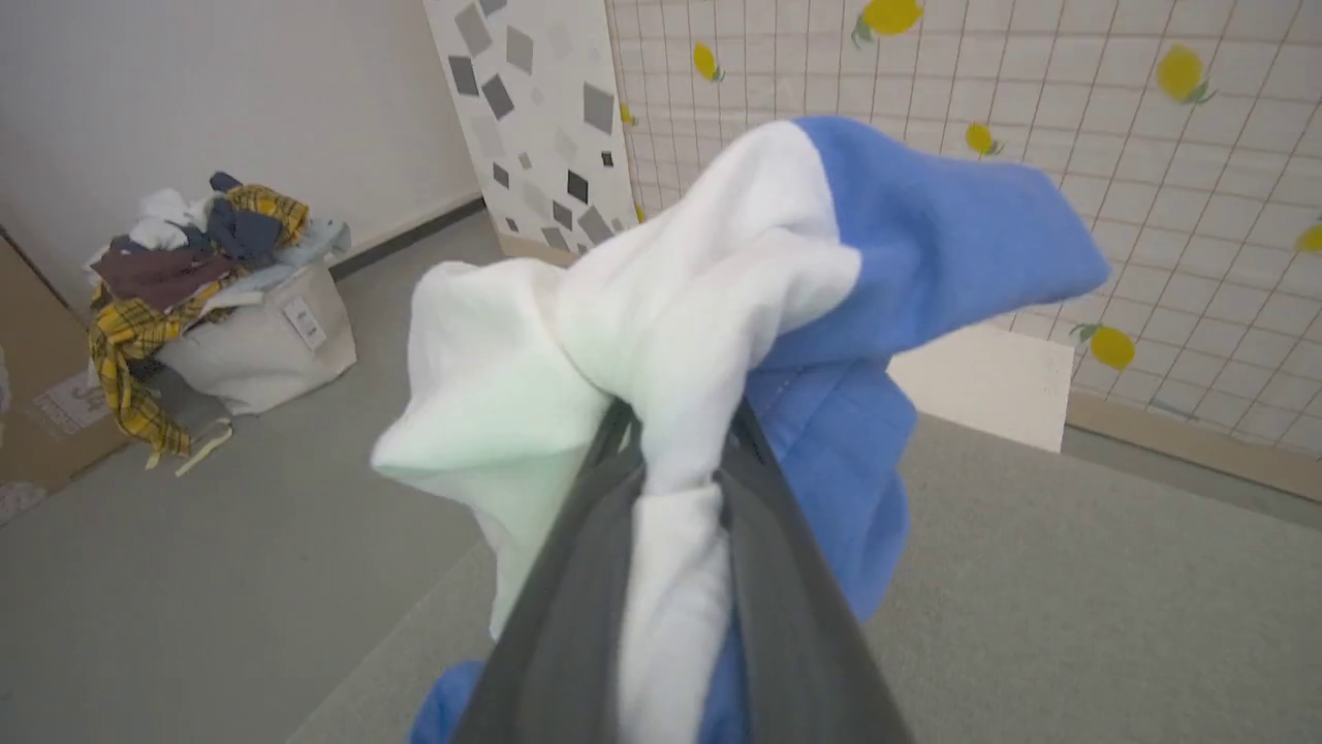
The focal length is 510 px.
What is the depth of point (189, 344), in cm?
92.9
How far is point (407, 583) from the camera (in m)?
0.714
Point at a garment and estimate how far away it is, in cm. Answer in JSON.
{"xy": [130, 329], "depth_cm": 82.7}
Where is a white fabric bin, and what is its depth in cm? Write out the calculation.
Position in the image: (250, 360)
Endpoints: (238, 306), (289, 399)
Apparent size = sqrt((289 - 238)^2 + (399 - 306)^2) = 106 px
Real size: about 22.2 cm
Distance from the camera = focal length * real size / apparent size = 510 * 22.2 / 106 = 106.8 cm
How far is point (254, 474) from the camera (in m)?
0.922
